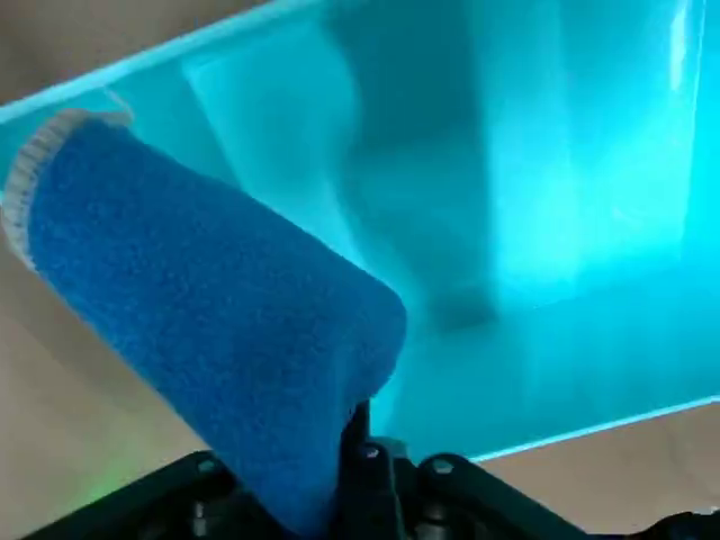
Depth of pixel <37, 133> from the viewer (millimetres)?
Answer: 115 mm
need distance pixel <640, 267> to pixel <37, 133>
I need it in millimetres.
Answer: 335 mm
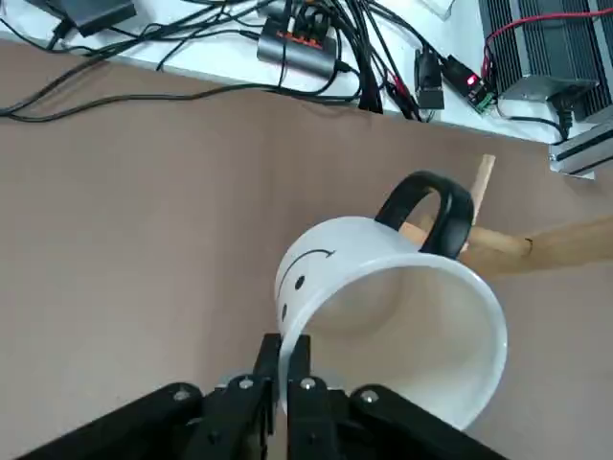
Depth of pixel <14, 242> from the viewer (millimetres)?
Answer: 357 mm
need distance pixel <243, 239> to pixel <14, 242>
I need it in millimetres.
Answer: 219 mm
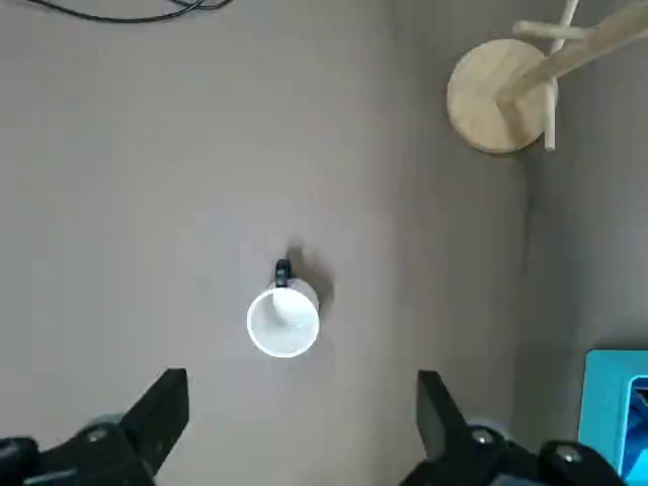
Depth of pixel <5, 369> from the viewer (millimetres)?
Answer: 630 mm
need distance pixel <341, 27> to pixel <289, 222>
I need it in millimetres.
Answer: 281 mm
